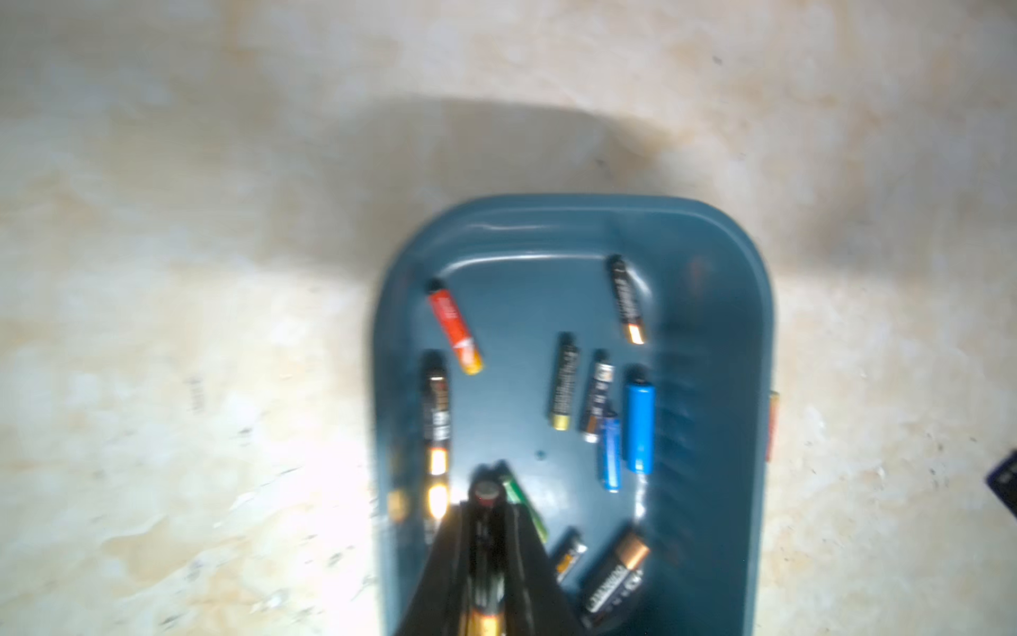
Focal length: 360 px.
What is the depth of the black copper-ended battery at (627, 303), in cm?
19.2
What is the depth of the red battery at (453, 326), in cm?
17.2
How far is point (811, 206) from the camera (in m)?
0.22
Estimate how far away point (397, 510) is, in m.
0.14
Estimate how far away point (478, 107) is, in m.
0.18
